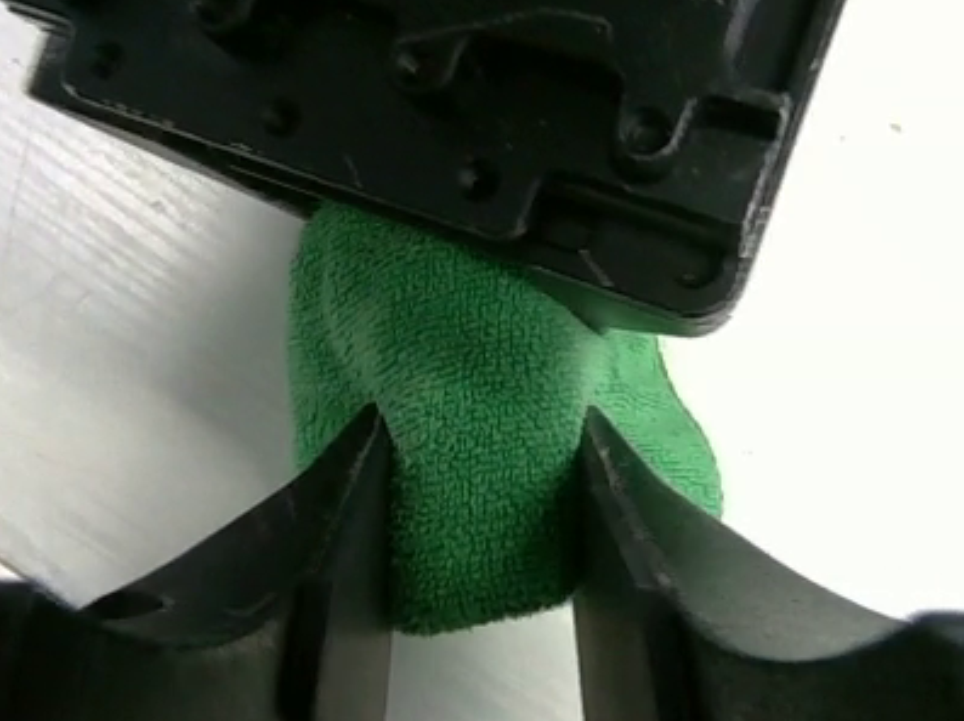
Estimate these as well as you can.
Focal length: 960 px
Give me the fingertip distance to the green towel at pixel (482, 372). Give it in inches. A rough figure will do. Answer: 1 in
